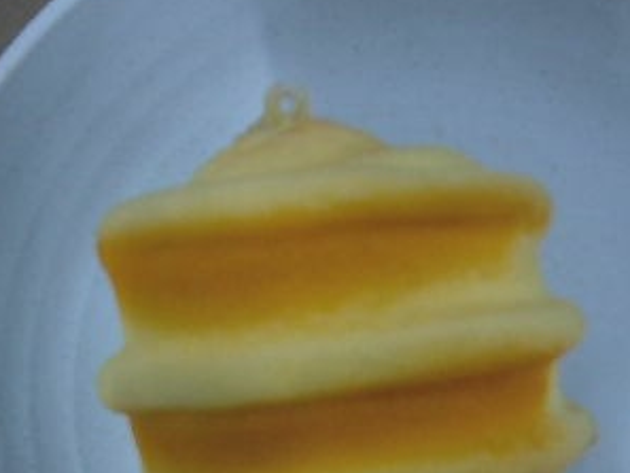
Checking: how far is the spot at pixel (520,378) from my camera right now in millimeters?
121mm.
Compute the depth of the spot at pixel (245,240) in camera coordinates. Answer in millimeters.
113mm.
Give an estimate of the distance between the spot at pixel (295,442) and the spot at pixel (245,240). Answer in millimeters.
24mm.
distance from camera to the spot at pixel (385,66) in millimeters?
184mm.
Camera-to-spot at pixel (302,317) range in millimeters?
114mm.
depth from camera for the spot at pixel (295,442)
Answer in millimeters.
113mm.
